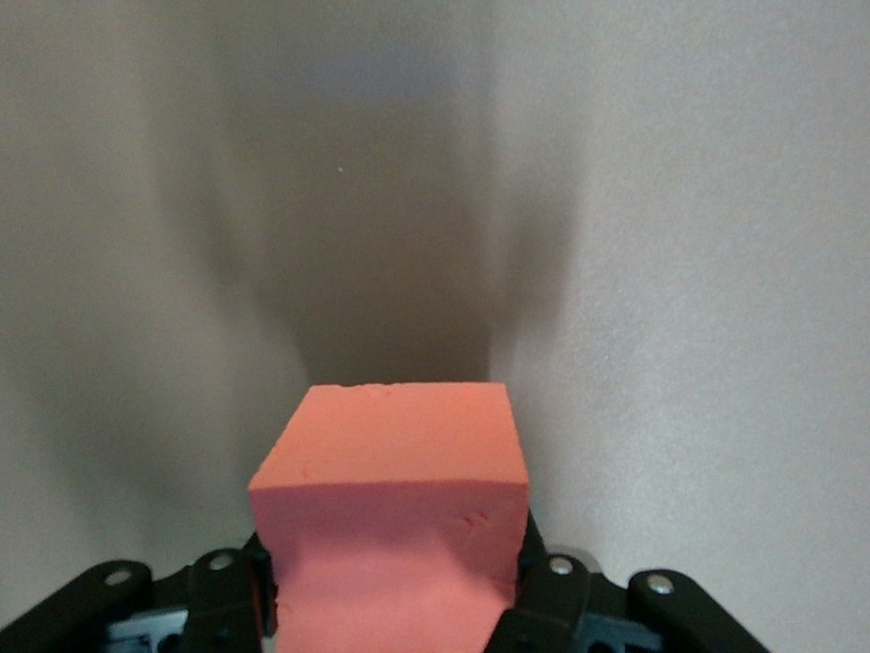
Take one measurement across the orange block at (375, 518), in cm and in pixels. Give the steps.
Physical span ≈ 5.7 cm
Edges: (254, 518), (525, 518)
Span in pixels = 525 - 254 = 271 px
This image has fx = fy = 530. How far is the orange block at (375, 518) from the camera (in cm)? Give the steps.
Depth = focal length × physical span / span in pixels = 530 × 5.7 / 271 = 11.1 cm
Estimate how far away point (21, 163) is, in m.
0.198
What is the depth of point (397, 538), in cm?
11.2
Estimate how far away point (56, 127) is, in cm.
19.1
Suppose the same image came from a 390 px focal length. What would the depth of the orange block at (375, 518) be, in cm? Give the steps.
Depth = focal length × physical span / span in pixels = 390 × 5.7 / 271 = 8.2 cm
